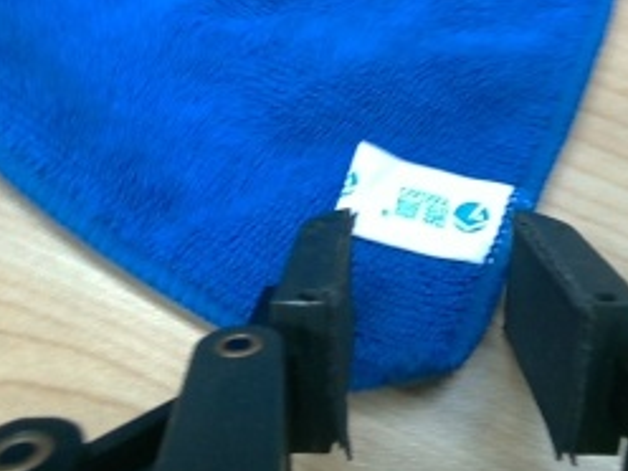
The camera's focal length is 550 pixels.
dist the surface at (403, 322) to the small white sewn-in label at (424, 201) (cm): 2.4
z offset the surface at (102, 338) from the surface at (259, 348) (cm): 5.1
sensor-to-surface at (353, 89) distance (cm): 12.0
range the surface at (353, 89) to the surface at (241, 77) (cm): 2.6
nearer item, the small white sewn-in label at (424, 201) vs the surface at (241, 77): small white sewn-in label at (424, 201)
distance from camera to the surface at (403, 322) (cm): 9.3
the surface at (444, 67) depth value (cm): 11.8
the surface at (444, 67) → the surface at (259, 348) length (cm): 8.0
